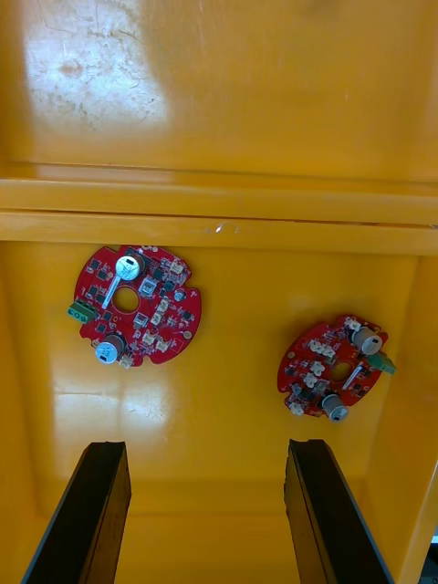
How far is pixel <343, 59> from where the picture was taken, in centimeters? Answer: 22
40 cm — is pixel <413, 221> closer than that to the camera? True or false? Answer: True
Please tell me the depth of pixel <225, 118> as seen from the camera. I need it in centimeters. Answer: 23
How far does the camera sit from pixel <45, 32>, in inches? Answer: 8
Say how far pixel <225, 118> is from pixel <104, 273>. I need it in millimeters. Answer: 131
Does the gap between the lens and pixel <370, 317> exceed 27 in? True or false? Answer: False
